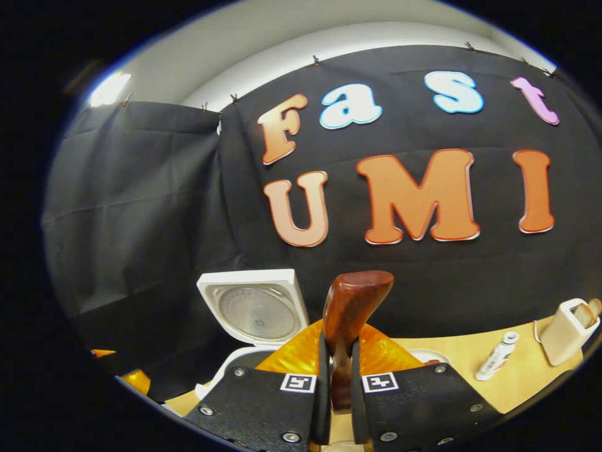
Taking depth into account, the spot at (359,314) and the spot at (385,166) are 573 millimeters apart.
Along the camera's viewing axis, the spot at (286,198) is 777 millimeters out.
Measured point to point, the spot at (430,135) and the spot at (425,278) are 511 millimeters apart.
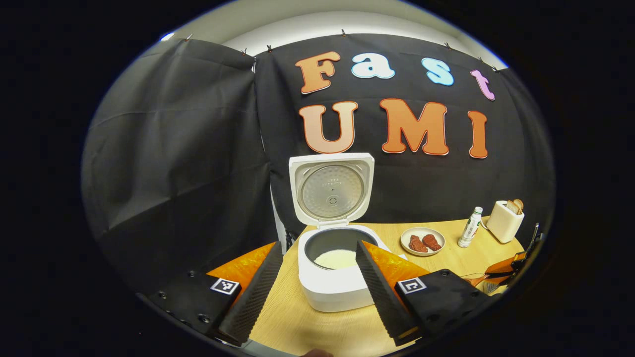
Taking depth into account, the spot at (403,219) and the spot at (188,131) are 1141 millimeters apart.
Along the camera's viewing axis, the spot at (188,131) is 474 millimeters out.
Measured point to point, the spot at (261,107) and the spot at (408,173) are 976 millimeters apart.
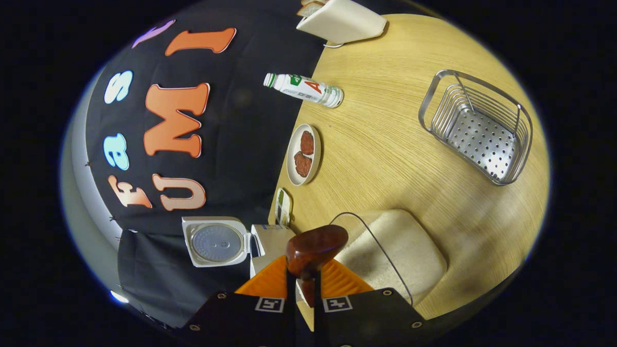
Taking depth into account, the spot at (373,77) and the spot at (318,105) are 246 millimeters apart.
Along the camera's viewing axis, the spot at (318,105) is 492 millimeters out.
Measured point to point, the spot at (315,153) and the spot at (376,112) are 207 millimeters apart.
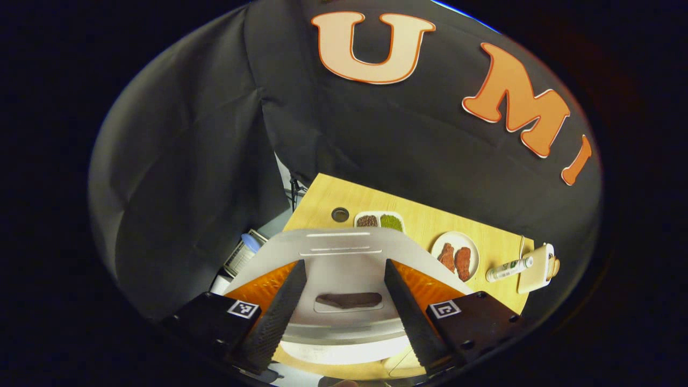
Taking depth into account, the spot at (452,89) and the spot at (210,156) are 788 millimeters apart.
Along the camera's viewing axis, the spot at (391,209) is 576 millimeters out.
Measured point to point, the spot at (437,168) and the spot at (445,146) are 96 millimeters apart.
